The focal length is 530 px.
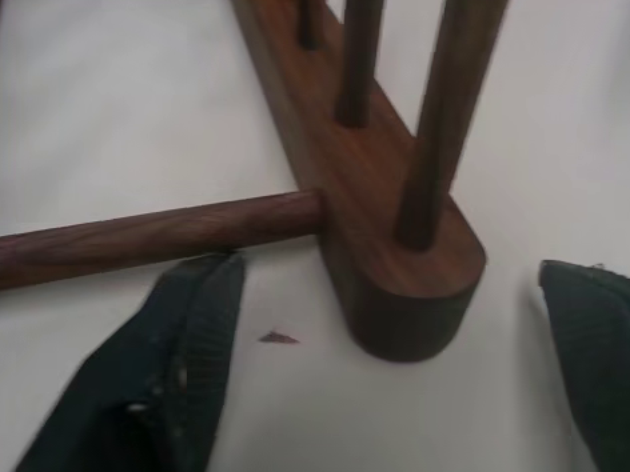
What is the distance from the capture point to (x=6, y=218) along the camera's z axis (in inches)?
5.02

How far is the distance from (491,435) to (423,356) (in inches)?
0.76

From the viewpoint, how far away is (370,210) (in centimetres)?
10.1

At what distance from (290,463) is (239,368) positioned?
21 millimetres

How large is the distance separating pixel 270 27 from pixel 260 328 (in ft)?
0.312

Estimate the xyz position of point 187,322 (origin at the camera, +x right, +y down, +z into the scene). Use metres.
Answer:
(-0.017, 0.012, 0.072)

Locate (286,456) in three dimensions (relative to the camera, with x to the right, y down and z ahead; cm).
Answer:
(-0.5, 3.9, 9.3)

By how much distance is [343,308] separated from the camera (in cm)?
10.9

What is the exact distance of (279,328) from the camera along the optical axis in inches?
4.30

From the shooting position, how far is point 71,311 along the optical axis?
0.105 metres

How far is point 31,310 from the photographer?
10.8 cm

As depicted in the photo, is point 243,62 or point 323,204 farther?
point 243,62

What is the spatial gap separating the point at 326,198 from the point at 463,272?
3.2 centimetres

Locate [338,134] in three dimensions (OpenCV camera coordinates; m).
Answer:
(0.005, -0.023, 0.117)

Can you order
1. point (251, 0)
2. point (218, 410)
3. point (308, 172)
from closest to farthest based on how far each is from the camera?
point (218, 410), point (308, 172), point (251, 0)

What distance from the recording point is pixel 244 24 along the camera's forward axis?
0.189 m

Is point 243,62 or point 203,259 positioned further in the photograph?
point 243,62

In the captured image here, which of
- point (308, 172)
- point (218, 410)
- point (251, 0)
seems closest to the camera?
point (218, 410)

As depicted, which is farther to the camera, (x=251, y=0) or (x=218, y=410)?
(x=251, y=0)

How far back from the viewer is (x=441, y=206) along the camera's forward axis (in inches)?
3.52

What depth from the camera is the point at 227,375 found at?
0.298 feet

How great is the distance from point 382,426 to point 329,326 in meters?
0.023
